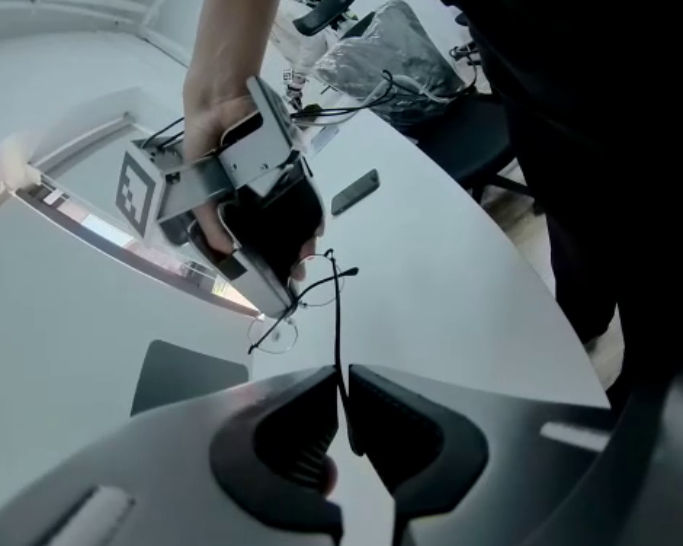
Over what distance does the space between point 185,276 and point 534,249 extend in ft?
4.896

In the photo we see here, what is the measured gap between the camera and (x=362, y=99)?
2.795 ft

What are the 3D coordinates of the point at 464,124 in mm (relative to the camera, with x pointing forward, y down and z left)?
(829, -708, -586)

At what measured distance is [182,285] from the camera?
0.707 meters

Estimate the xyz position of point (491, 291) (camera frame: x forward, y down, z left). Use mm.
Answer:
(227, 23, -176)

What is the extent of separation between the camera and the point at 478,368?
202mm

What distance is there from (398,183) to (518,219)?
32.90 inches

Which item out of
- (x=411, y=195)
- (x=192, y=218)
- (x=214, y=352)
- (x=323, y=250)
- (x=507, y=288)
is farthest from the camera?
(x=214, y=352)

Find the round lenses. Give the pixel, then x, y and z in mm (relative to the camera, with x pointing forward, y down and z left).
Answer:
[279,331], at (510, 142, 148)

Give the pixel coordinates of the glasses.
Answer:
(336, 314)

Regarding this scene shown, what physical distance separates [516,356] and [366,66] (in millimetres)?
1158

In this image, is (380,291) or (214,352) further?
(214,352)

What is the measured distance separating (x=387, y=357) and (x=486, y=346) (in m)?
0.129

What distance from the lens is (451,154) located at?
818mm

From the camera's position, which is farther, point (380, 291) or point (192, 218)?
point (380, 291)

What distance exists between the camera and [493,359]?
0.196m

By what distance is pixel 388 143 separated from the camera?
0.560 metres

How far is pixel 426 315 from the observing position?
276 mm

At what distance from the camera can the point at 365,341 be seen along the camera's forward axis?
326mm
